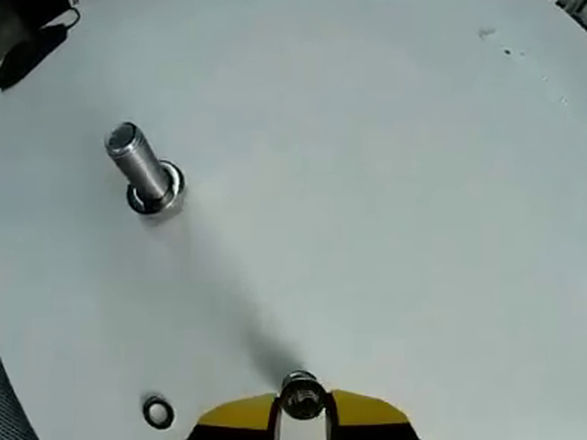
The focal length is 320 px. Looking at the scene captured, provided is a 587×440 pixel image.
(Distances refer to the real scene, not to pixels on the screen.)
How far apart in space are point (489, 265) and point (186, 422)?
0.212 m

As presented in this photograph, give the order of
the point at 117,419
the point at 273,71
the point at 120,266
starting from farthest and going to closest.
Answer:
1. the point at 273,71
2. the point at 120,266
3. the point at 117,419

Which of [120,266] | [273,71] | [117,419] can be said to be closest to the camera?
[117,419]

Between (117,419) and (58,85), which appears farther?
(58,85)

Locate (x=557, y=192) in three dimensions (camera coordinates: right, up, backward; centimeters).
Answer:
(23.7, 3.2, -21.5)

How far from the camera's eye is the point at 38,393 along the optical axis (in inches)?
5.35

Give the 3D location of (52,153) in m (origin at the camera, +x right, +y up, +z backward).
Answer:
(-0.201, 0.062, -0.209)

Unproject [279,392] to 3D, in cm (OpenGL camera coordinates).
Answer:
(-0.8, -9.0, -15.0)

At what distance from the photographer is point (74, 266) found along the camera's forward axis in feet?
0.565

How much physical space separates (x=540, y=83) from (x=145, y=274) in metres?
0.458

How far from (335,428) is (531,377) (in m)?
0.178

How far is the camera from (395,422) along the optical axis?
0.244ft

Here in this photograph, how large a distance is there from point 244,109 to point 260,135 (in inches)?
1.12

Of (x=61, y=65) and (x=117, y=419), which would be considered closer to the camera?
(x=117, y=419)

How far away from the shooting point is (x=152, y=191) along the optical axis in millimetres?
165

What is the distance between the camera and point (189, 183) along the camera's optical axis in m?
0.198

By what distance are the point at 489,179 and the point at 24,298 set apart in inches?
13.96

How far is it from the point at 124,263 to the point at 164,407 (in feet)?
0.292

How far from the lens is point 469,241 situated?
0.190 metres

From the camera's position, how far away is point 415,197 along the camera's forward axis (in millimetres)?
201

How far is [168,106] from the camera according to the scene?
0.225m

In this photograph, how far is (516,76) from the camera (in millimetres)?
277

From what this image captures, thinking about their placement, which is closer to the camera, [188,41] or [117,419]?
[117,419]
